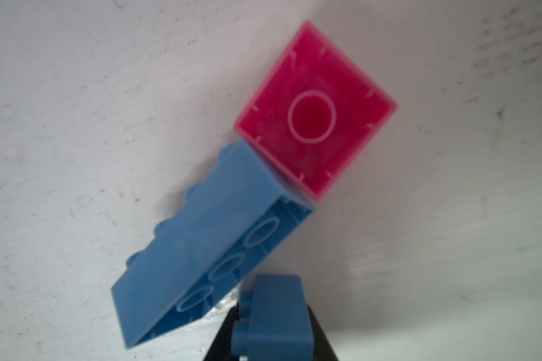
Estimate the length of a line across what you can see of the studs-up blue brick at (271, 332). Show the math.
Actual span ≈ 2.5 cm
Opposite edges: (232, 332), (312, 332)
Span in the image = 312 − 232 = 80 px
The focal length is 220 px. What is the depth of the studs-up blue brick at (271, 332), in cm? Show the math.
Distance = focal length × actual span / span in the image = 220 × 2.5 / 80 = 6.9 cm
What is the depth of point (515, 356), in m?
0.090
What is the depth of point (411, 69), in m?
0.075
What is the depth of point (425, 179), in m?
0.081
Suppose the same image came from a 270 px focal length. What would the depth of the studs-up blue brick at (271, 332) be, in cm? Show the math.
Distance = focal length × actual span / span in the image = 270 × 2.5 / 80 = 8.4 cm
